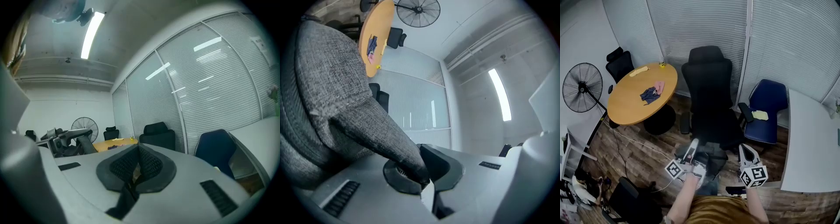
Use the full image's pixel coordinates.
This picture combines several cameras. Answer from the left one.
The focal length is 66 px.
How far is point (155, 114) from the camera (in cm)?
111.0
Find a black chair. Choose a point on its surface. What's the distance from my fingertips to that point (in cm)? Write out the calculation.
Where the fingertips would meet: at (135, 141), depth: about 10.7 cm
Black chair: at (159, 133), depth: about 90.2 cm
Ahead = object depth - fingertip depth = 90.2 - 10.7 = 79.5 cm
Right of the fingertips: about 29.1 cm
Down from the fingertips: about 27.5 cm
Total distance = sqrt(ahead^2 + right^2 + down^2) = sqrt(79.5^2 + 29.1^2 + 27.5^2) = 89.0 cm
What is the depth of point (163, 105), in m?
1.01
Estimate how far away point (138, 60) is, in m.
1.39
